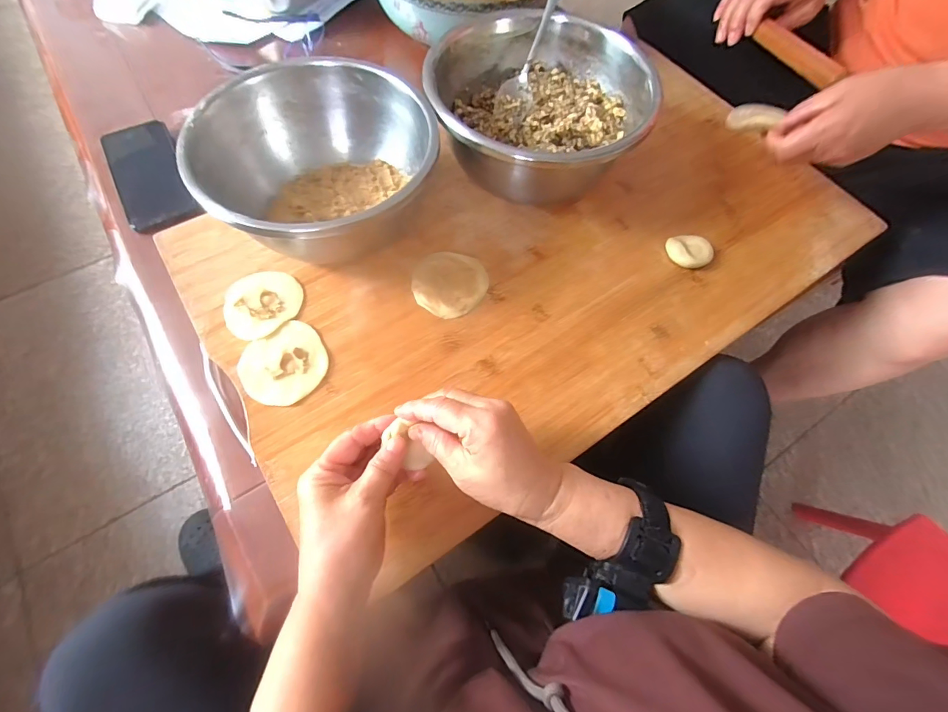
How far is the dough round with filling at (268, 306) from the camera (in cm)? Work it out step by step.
Endpoints: (223, 304), (303, 304)
True size ≈ 8.1 cm
Size in pixels = 303 - 223 = 80 px
Focal length ≈ 420 px
Depth = focal length × true size / size in pixels = 420 × 8.1 / 80 = 42.5 cm
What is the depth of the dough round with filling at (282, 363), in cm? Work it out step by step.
Endpoints: (243, 389), (325, 346)
True size ≈ 8.8 cm
Size in pixels = √((325 - 243)² + (389 - 346)²) = 93 px
Depth = focal length × true size / size in pixels = 420 × 8.8 / 93 = 39.7 cm
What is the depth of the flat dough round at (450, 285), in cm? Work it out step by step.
Endpoints: (411, 285), (489, 285)
True size ≈ 8.3 cm
Size in pixels = 489 - 411 = 78 px
Depth = focal length × true size / size in pixels = 420 × 8.3 / 78 = 44.7 cm
